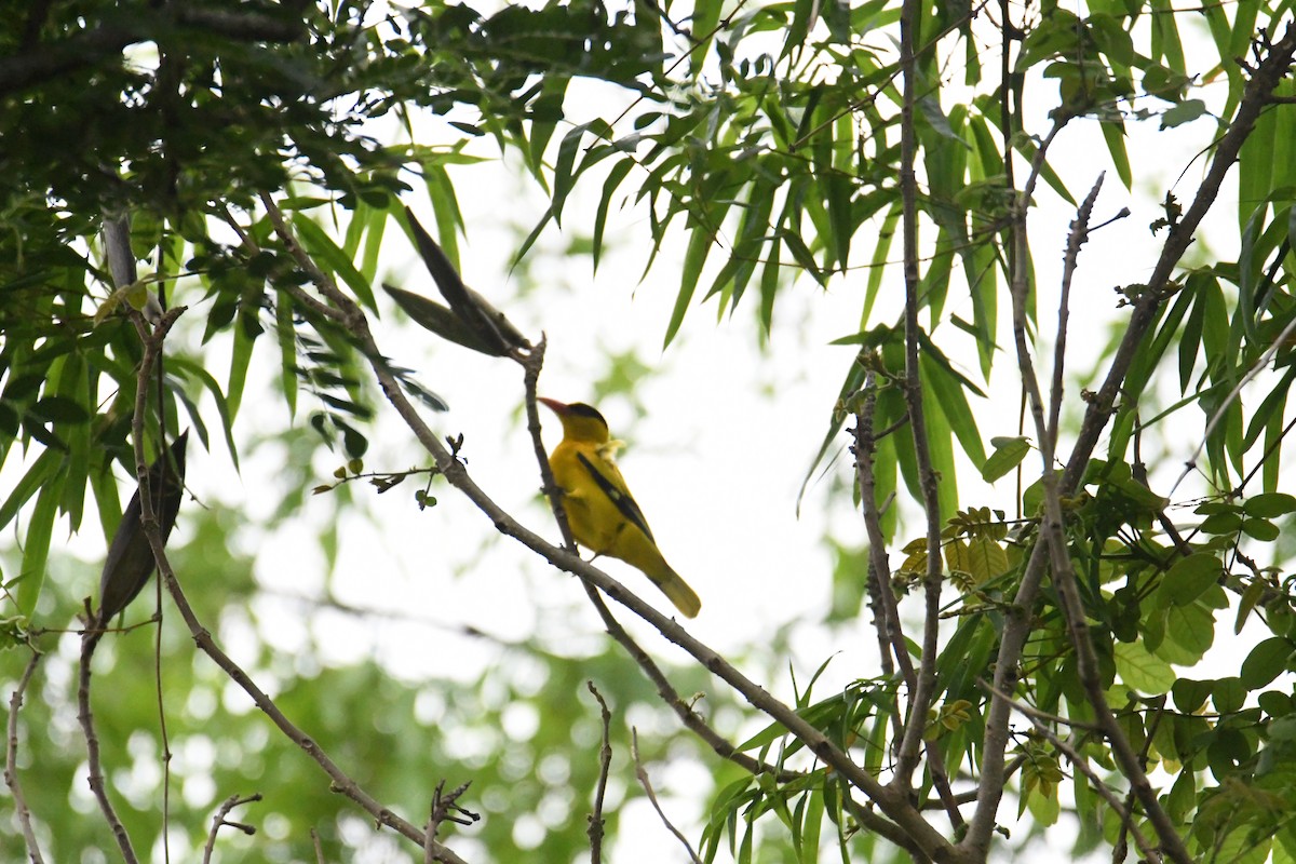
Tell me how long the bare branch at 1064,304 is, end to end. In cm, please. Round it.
The true length of the bare branch at 1064,304, not its pixel size, is 21 centimetres.
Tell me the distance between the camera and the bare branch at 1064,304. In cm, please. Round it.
From where the picture was taken, the bare branch at 1064,304 is about 143 centimetres away.
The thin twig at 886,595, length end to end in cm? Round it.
The real-world length of the thin twig at 886,595 comes to approximately 38 centimetres.
